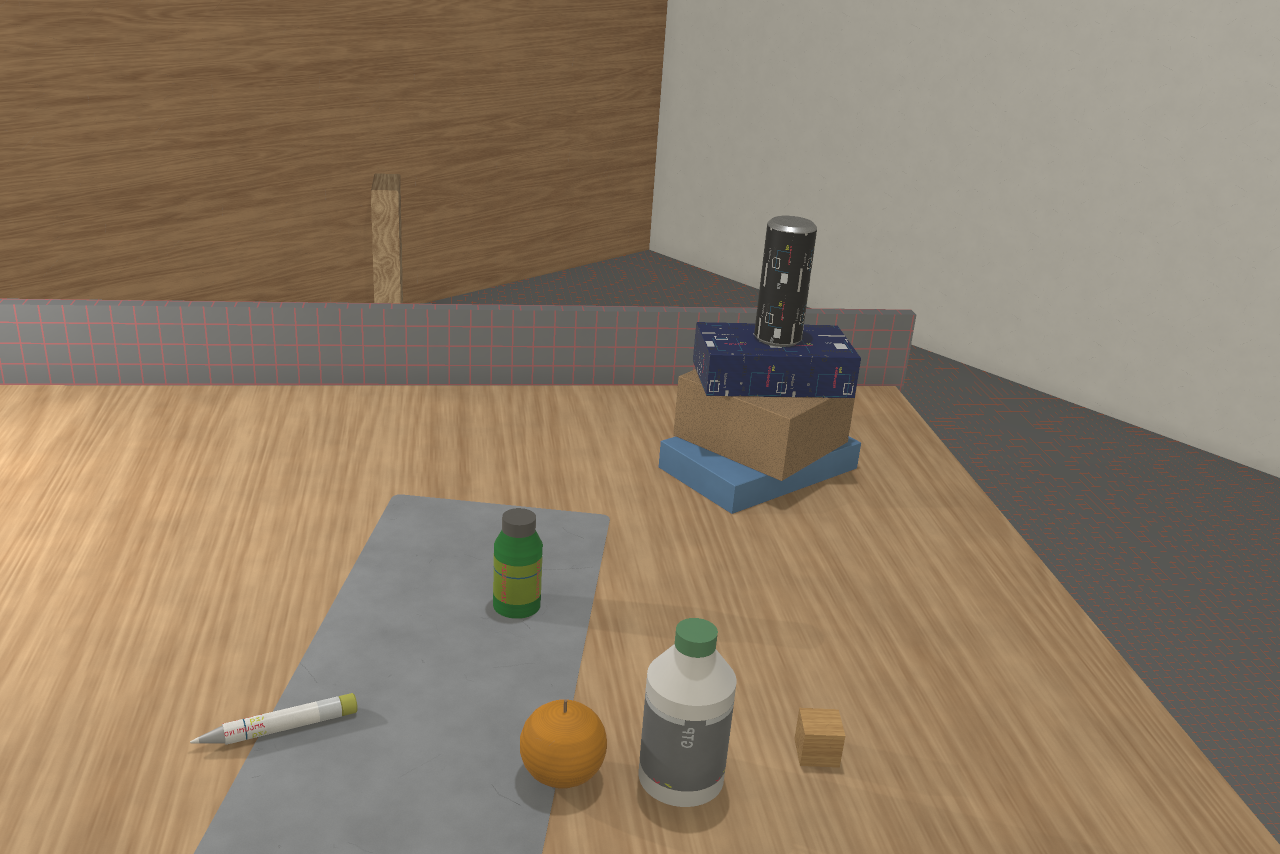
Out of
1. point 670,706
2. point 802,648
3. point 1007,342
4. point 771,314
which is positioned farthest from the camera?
point 1007,342

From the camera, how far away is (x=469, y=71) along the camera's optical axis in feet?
13.03

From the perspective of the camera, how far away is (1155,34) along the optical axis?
330.0 cm

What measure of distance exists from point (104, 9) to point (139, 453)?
227.4 centimetres

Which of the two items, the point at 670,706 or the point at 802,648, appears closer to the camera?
the point at 670,706

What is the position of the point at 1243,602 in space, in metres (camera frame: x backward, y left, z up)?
(-2.766, -1.424, -0.414)

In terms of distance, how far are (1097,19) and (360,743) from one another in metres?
3.26

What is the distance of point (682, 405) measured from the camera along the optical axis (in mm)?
1324

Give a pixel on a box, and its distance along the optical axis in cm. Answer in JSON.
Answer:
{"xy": [762, 427], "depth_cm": 125.9}

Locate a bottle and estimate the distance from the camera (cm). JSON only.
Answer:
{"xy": [687, 718], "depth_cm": 83.2}

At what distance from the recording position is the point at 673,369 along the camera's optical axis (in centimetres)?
155.3

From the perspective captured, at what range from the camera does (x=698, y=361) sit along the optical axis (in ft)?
4.32

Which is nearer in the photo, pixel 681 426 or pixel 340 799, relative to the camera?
pixel 340 799

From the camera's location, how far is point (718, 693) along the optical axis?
0.83 m

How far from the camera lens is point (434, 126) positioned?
395.0 centimetres

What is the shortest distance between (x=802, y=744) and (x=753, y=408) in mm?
439

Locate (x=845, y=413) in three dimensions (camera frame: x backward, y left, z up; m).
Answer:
(-1.331, -0.233, 0.015)

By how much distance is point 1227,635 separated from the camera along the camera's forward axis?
2636 mm

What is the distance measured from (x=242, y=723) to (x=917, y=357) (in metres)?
3.42
